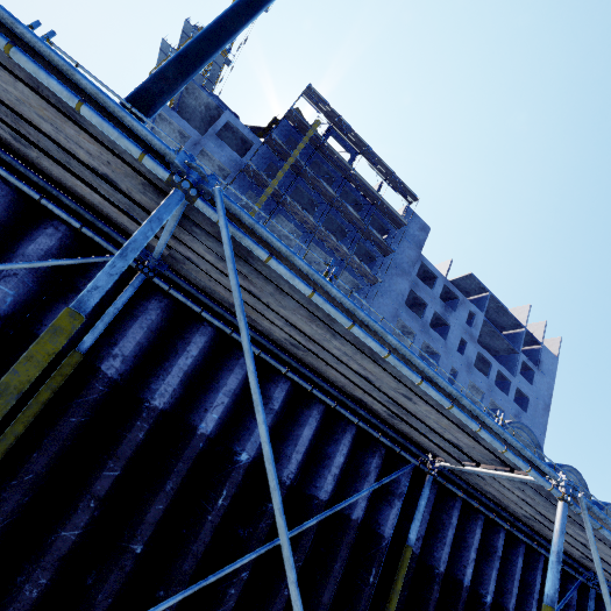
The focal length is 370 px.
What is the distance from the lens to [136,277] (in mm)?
3268

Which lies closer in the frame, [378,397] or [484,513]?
[378,397]

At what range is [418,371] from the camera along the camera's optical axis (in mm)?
2883

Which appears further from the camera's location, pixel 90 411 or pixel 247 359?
pixel 90 411

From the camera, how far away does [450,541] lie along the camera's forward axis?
15.0 feet

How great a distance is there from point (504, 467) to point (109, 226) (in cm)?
457

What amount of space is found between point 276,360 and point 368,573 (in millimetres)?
2543

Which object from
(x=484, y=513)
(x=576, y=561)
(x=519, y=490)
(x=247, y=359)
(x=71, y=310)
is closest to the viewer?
(x=71, y=310)

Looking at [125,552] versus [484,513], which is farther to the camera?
[484,513]

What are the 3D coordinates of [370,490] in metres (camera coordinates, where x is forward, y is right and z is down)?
(4.06, 0.73, 2.08)

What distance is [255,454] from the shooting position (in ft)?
11.8

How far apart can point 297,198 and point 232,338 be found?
117 ft

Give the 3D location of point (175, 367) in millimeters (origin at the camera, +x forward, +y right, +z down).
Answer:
(3379, -1204, 576)

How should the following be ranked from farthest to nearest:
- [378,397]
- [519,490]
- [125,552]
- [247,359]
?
[519,490]
[378,397]
[125,552]
[247,359]

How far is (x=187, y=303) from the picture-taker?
11.3 ft

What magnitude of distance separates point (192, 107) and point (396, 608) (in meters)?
38.9

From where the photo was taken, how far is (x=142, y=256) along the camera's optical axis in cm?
332

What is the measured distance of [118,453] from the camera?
298 centimetres

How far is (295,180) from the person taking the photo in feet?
109

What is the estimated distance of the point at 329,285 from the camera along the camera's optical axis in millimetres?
2433

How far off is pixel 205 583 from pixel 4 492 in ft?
5.66

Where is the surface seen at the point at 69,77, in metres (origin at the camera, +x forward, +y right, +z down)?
(1.93, -1.19, -1.14)

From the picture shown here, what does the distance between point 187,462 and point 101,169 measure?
2459 millimetres
